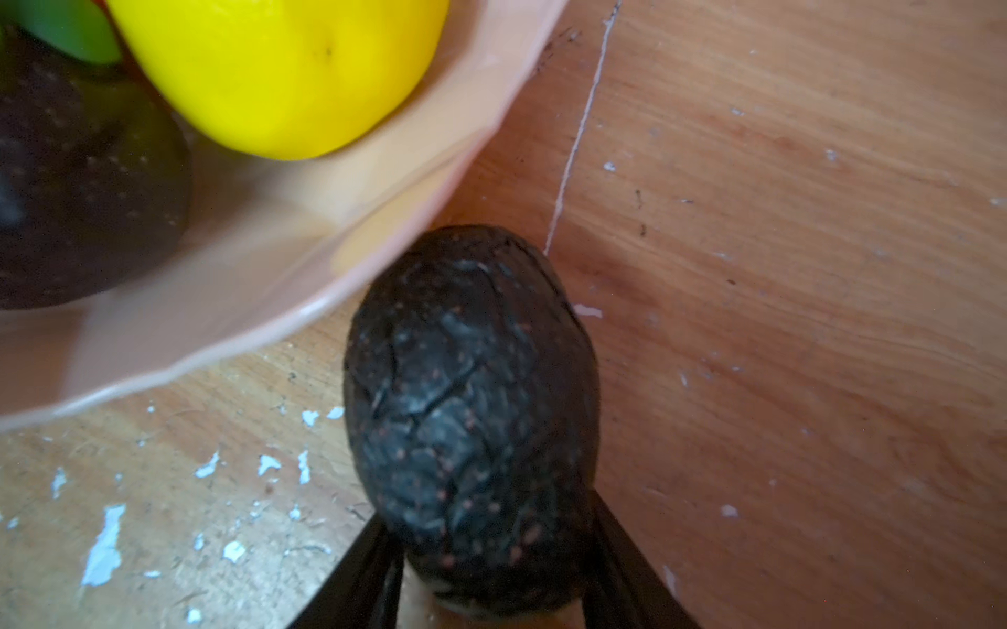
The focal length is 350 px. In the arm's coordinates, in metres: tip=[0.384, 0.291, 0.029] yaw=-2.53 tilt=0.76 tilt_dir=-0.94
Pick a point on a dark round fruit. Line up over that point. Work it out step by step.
Dark round fruit: at (96, 173)
Spot straight below the gripper: (495, 507)
Gap right in the image ≈ -0.084 m
Gap up in the image ≈ 0.066 m
Image right, in the arm's axes = (cos(yaw), sin(yaw)) = (cos(-2.53), sin(-2.53)) = (-0.819, -0.574)
Image up, in the arm's axes = (-sin(yaw), cos(yaw)) = (0.574, -0.819)
Move = gap right · image right + gap up · image up = -0.084 · (-0.819, -0.574) + 0.066 · (0.574, -0.819) = (0.107, -0.006) m
New position = tip + move = (0.384, 0.291) + (0.107, -0.006) = (0.491, 0.285) m
Distance to move = √(0.107² + (-0.006)²) = 0.107 m
Lined up before the move (within 0.02 m)? 0.107 ≥ 0.02, so no
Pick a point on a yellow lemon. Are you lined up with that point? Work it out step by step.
Yellow lemon: at (281, 75)
Spot straight below the gripper: (495, 507)
Gap right in the image ≈ -0.049 m
Gap up in the image ≈ 0.090 m
Image right, in the arm's axes = (cos(yaw), sin(yaw)) = (cos(-2.53), sin(-2.53)) = (-0.819, -0.574)
Image up, in the arm's axes = (-sin(yaw), cos(yaw)) = (0.574, -0.819)
Move = gap right · image right + gap up · image up = -0.049 · (-0.819, -0.574) + 0.090 · (0.574, -0.819) = (0.092, -0.046) m
New position = tip + move = (0.384, 0.291) + (0.092, -0.046) = (0.476, 0.245) m
Distance to move = √(0.092² + (-0.046)²) = 0.103 m
Lined up (within 0.02 m)? 0.103 ≥ 0.02, so no
